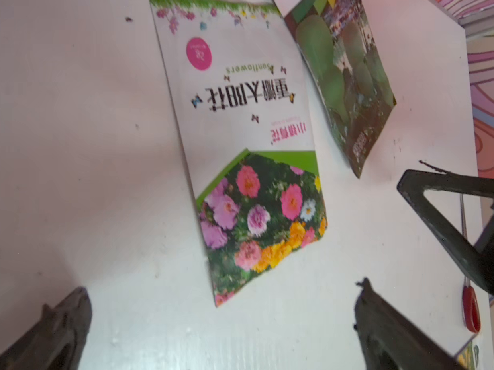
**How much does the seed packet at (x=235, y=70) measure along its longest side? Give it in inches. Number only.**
5.9

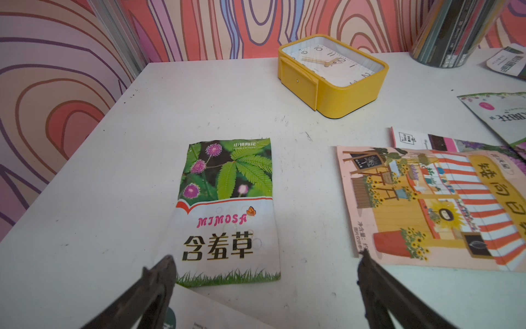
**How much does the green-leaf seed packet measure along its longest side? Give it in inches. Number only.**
5.8

